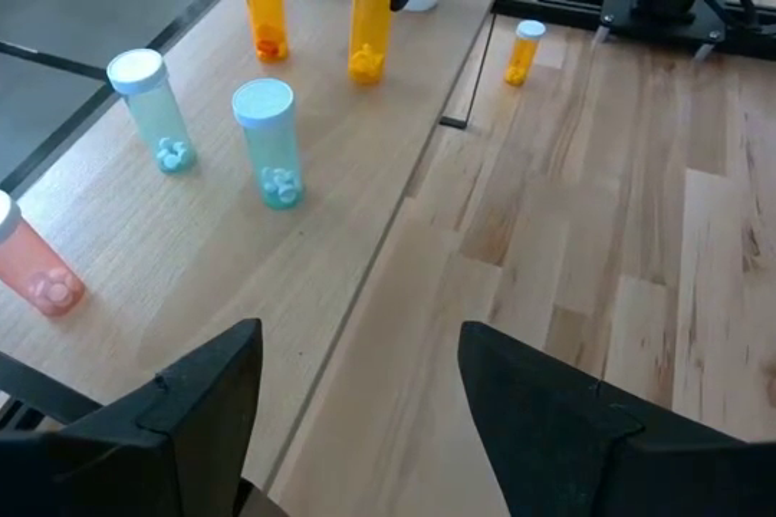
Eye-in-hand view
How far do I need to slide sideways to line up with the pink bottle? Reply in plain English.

Roughly 13.1 centimeters left for the pink bottle.

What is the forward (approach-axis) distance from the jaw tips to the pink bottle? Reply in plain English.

Around 6.9 centimeters to go.

